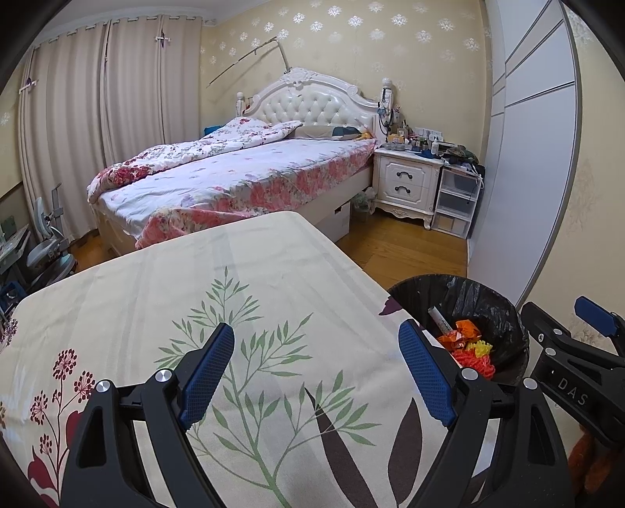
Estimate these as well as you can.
the surface at <152, 267> / the surface at <195, 131> distance: 125.4 inches
the surface at <428, 313> camera range: 15.7 inches
sensor-to-surface at <152, 267> distance: 13.0 inches
farther target (the surface at <344, 330>, the surface at <195, 131>): The surface at <195, 131>
the surface at <290, 155> camera range: 46.6 inches
measured depth of the surface at <433, 215>: 67.3 inches
